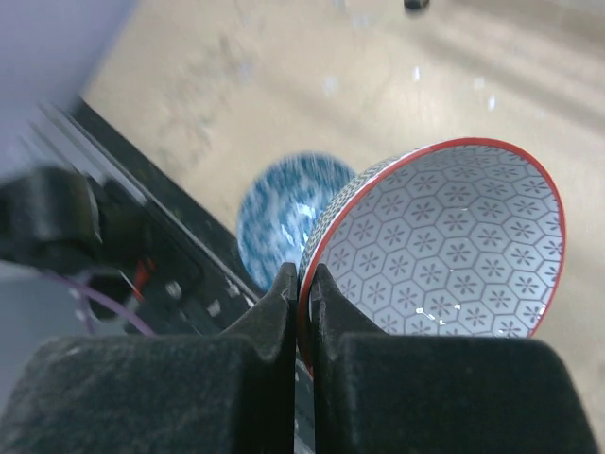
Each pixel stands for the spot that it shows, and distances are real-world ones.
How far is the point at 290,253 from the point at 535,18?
0.28 meters

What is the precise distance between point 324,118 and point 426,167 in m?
0.23

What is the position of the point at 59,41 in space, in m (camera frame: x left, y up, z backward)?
(0.337, 0.257, -0.494)

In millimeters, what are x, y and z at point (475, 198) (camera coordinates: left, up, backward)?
(-74, 15, -163)

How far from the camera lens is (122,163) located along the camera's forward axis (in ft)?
1.54

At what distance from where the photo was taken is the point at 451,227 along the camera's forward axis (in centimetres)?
17.3

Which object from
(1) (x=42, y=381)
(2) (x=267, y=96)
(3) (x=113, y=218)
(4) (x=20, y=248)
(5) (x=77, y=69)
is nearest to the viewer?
(1) (x=42, y=381)

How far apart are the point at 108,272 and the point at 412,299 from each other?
1.132 ft

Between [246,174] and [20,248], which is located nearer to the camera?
[20,248]

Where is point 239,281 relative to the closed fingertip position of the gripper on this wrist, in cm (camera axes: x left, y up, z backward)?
(6.9, -3.5, -23.0)

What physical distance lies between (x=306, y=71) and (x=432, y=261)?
279 mm

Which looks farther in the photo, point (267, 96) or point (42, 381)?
point (267, 96)

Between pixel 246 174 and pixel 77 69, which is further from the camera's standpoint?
pixel 77 69

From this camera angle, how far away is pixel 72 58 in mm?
516

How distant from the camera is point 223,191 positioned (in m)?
0.40

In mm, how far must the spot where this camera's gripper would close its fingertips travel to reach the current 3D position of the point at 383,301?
50

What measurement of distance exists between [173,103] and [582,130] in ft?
1.38

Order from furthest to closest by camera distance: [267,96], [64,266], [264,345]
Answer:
[267,96]
[64,266]
[264,345]

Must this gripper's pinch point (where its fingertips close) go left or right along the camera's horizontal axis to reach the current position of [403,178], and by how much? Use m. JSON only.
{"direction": "right", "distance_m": 0.040}

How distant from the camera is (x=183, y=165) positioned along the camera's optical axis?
42.9 centimetres

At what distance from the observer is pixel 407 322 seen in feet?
0.59

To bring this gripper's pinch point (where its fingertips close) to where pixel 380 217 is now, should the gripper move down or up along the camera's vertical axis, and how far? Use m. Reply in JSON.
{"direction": "up", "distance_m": 0.022}

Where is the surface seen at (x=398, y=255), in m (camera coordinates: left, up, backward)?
(-0.042, -0.011, -0.176)

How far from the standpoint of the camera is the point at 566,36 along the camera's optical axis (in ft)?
0.96

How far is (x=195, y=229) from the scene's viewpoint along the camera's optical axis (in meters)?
0.42

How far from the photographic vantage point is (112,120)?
1.619 ft

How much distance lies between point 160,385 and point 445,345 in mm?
26
